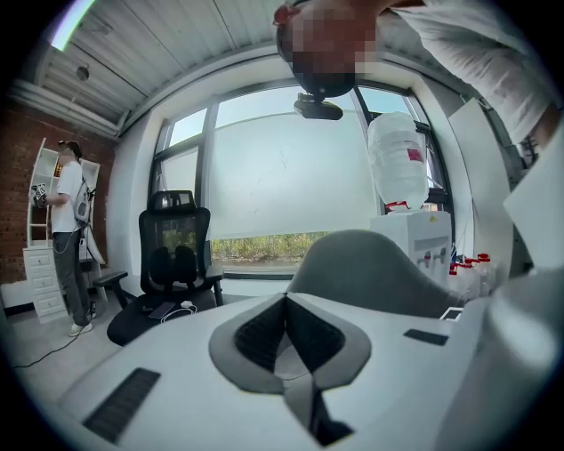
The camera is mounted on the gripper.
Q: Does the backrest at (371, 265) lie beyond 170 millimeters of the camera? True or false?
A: true
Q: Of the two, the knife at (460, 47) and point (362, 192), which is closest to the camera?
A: not in frame
